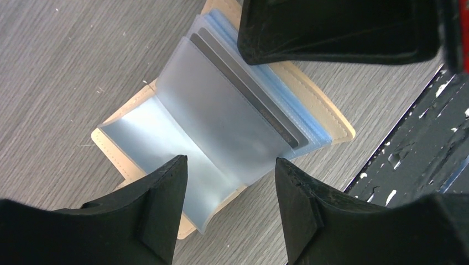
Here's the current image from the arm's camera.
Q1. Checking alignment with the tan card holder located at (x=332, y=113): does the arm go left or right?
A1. Right!

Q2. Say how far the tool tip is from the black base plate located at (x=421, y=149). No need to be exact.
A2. Roughly 155 millimeters.

